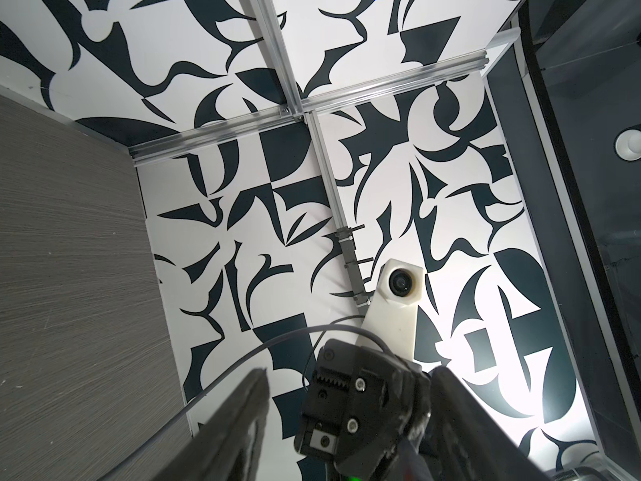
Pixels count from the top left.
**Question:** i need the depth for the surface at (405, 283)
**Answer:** about 21.2cm

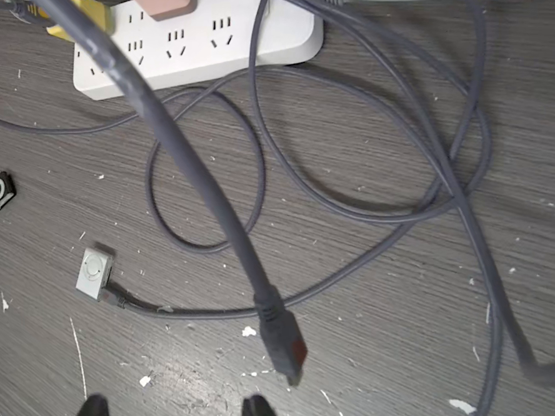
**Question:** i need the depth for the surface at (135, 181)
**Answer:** about 37.0cm

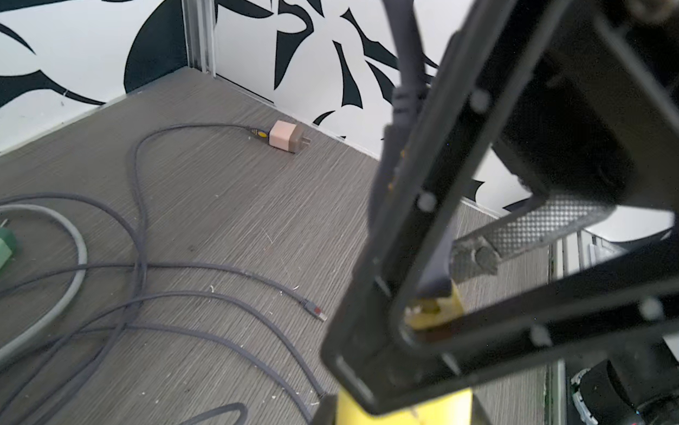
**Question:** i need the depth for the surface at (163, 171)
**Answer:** about 54.2cm

